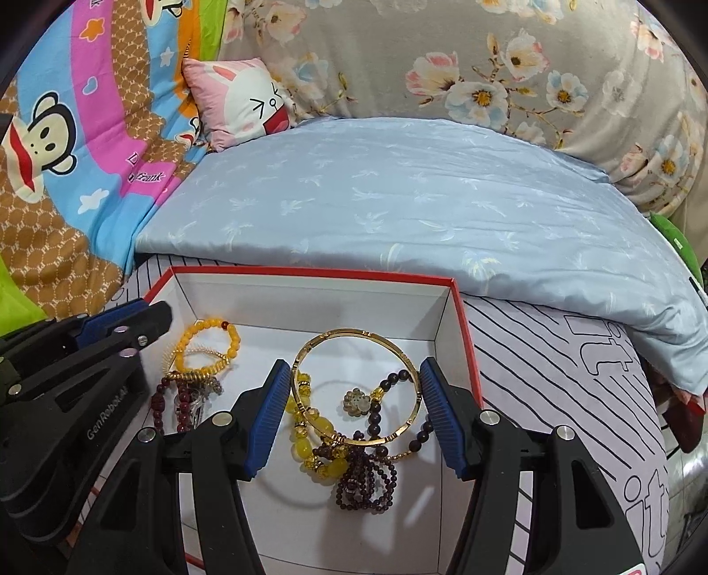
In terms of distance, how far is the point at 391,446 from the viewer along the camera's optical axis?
153mm

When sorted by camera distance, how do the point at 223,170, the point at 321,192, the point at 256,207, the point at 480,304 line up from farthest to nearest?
1. the point at 223,170
2. the point at 321,192
3. the point at 256,207
4. the point at 480,304

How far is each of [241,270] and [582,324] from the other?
13.08 inches

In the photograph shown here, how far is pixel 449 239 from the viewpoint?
0.267 metres

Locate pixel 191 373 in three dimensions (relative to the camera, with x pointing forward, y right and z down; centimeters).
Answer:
(17.0, -12.0, 5.6)

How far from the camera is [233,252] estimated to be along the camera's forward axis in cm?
27.2

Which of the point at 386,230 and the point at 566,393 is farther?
the point at 386,230

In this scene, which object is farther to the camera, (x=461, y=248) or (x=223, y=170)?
(x=223, y=170)

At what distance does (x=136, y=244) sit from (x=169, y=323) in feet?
0.941

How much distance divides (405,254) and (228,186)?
33.2 cm

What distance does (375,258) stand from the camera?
0.246 metres

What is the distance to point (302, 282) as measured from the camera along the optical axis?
0.623ft

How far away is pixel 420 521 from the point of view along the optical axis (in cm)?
11.5

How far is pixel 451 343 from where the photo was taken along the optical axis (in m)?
0.168

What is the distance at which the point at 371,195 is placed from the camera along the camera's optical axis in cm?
34.5

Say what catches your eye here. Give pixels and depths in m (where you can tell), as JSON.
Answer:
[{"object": "dark red bead bracelet", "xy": [159, 406]}, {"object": "light blue quilt", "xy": [398, 194], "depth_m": 0.352}, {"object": "gold bangle", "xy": [354, 336]}, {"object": "yellow bead bracelet", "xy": [208, 329]}]

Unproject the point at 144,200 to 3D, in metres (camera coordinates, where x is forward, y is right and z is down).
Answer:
(0.336, -0.351, -0.163)

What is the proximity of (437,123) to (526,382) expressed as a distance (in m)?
0.859
